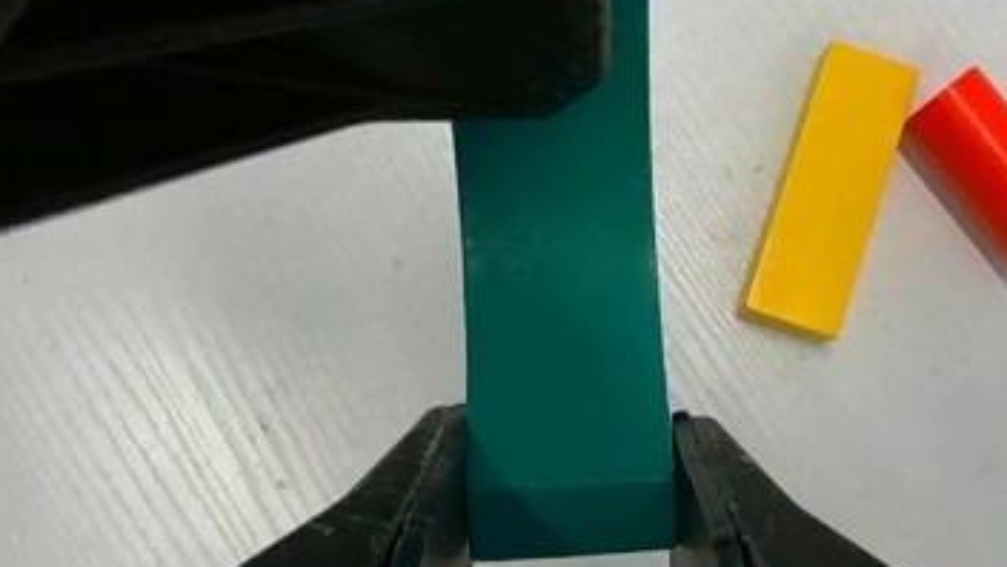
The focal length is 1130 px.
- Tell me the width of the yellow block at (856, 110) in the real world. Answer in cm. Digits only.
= 2.4
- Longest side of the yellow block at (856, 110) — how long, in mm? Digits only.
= 74
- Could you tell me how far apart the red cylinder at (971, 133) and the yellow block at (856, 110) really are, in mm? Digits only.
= 29
